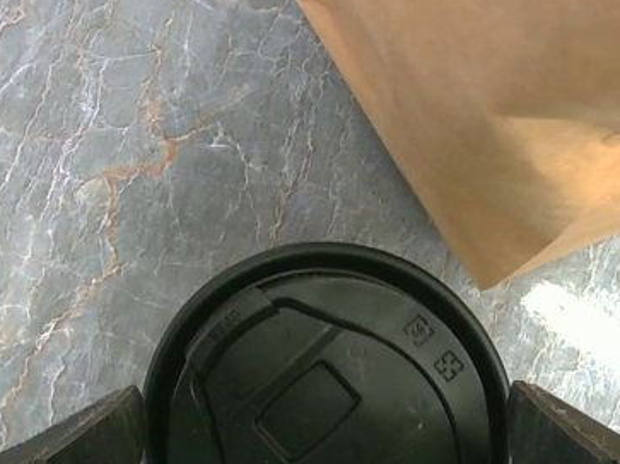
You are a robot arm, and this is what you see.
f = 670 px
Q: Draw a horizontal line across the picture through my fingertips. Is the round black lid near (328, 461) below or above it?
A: below
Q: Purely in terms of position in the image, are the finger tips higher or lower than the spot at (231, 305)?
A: lower
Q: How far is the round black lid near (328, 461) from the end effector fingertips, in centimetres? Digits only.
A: 1.3
